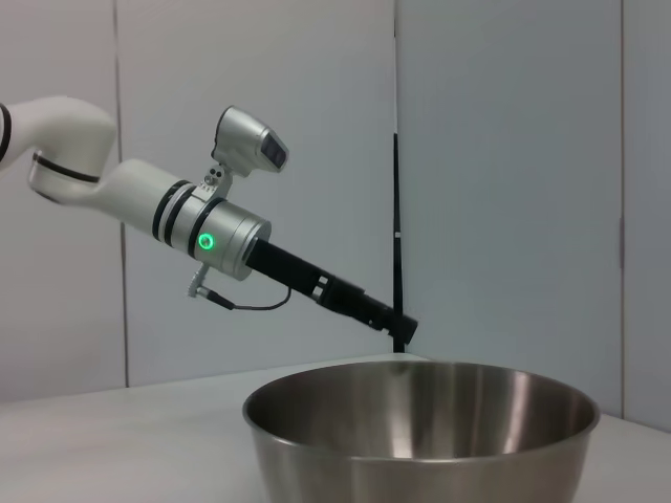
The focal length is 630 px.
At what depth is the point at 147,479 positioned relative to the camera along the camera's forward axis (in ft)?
1.693

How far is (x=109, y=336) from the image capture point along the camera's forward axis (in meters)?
0.810

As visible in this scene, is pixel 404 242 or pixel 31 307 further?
pixel 404 242

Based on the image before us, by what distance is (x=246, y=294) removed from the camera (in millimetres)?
896

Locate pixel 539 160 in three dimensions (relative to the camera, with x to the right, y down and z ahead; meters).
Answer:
(0.228, -0.107, 0.741)

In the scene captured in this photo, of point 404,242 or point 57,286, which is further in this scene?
point 404,242

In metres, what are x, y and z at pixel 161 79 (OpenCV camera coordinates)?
(-0.234, -0.226, 0.828)

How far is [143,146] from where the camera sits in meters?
0.821

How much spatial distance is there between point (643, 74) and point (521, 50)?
177 mm

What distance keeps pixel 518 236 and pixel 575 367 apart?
0.168 meters

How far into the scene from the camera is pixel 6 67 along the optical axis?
744 millimetres

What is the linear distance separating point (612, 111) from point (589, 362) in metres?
0.265

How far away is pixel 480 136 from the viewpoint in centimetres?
83.0

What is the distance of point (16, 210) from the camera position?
0.755 metres

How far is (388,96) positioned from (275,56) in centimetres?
19.4

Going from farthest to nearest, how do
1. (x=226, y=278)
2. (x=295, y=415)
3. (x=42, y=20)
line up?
(x=226, y=278), (x=42, y=20), (x=295, y=415)

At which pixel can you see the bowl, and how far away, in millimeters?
(419, 429), 505 millimeters

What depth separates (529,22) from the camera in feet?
2.437
